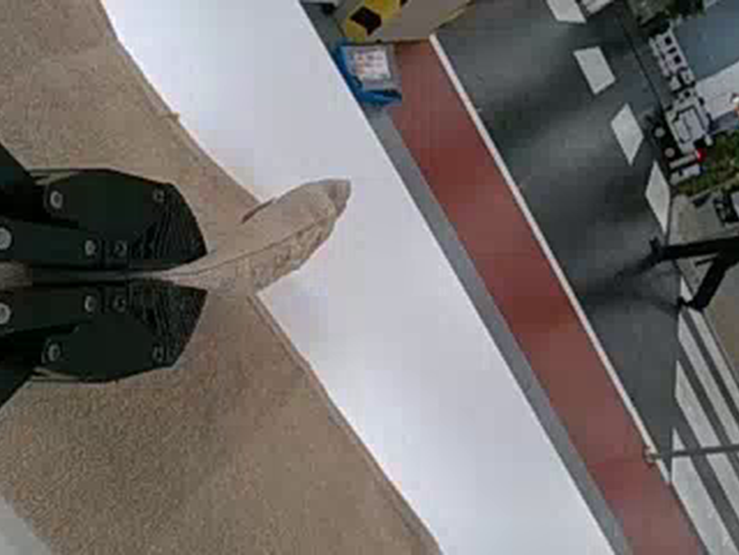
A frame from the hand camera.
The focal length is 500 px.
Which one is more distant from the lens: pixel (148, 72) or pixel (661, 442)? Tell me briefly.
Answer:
Pixel (661, 442) is deeper.
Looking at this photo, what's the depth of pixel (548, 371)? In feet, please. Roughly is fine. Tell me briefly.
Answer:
Depth: 9 ft.
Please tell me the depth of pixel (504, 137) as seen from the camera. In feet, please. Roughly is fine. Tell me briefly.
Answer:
Roughly 10 ft from the viewpoint.
